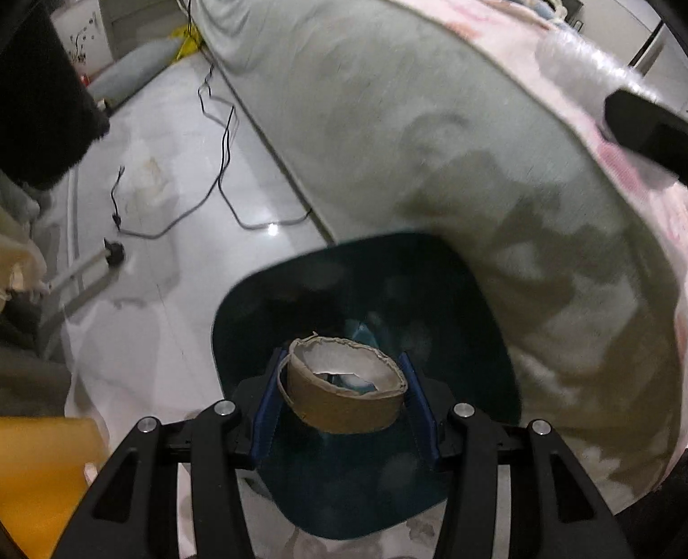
1. Tell me the distance from the viewpoint to point (329, 346).
12.7 centimeters
2. How far back from the lens is point (553, 124)?
11.5 centimeters
3. Check if point (168, 286) is closer to camera than point (224, 83). (yes/no)
yes
4. Is point (364, 414) nearer to the camera than point (468, 71), or the other way round?
point (364, 414)
5. Estimate, in the real 3D scene, the distance from point (234, 427) to point (364, 414).
4.5 centimeters
6. What's the camera depth reading for point (234, 427)?
6.7 centimeters
